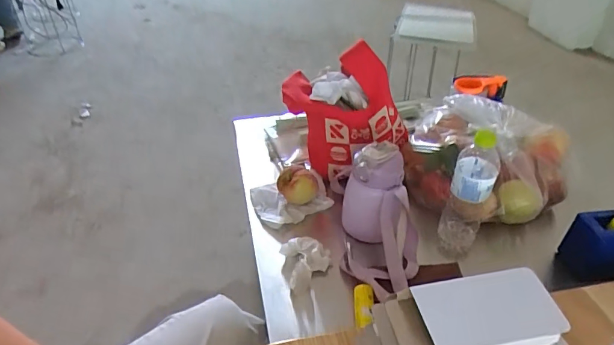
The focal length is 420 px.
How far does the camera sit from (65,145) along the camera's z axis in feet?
6.33

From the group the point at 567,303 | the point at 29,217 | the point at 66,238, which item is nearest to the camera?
the point at 567,303

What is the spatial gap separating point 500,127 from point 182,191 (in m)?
1.25

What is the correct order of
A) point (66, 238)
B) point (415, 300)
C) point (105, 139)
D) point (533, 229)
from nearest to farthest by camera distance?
1. point (415, 300)
2. point (533, 229)
3. point (66, 238)
4. point (105, 139)

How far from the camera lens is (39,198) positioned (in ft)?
5.87

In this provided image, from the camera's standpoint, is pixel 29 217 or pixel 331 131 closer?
pixel 331 131

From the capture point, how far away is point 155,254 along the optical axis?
1449mm

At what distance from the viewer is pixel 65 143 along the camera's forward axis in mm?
1941

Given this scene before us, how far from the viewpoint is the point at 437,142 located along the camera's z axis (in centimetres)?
80.4

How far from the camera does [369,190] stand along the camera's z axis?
692mm

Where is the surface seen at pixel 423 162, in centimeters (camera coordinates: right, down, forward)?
(23.0, -2.0, 82.4)

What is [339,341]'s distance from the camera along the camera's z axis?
55.6 centimetres

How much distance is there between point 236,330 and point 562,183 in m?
0.61

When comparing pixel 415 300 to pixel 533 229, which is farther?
pixel 533 229

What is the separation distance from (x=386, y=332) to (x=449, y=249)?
0.31 meters

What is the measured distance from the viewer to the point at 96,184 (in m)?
1.73

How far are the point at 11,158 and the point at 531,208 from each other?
2224 millimetres

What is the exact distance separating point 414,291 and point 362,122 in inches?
15.68

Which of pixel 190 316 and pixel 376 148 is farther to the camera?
pixel 376 148

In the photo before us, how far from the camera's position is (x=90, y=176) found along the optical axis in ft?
5.89

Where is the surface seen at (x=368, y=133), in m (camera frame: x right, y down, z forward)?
(0.120, -0.077, 0.816)

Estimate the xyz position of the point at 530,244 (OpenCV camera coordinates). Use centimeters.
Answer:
(43.6, 14.2, 81.8)

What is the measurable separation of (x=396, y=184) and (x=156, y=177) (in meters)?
1.31
